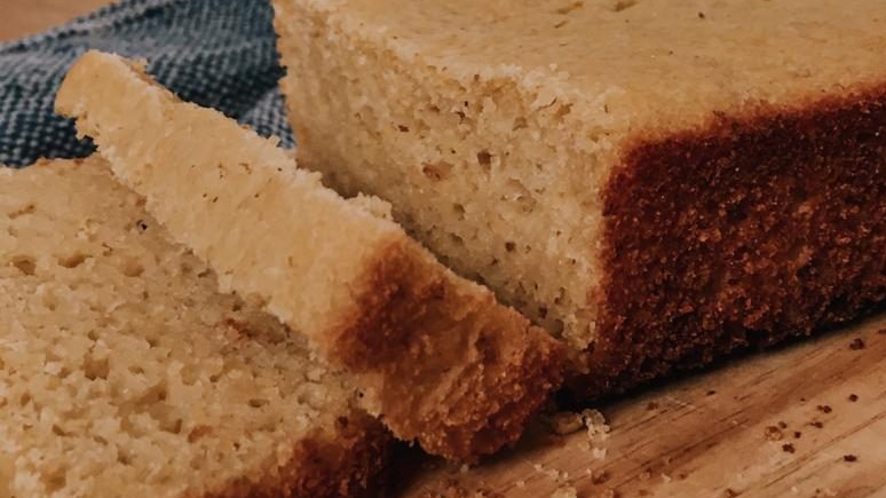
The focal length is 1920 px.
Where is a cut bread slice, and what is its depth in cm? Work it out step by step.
Pixel: (322, 266)
Edge pixels: (71, 73), (528, 417)
Span in the image = √((528 - 71)² + (417 - 73)²) = 572 px
Physical span ≈ 13.2 cm
Depth = focal length × physical span / span in the image = 1920 × 13.2 / 572 = 44.3 cm
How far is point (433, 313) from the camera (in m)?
0.433
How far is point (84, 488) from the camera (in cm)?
41.1
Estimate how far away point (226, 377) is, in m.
0.452
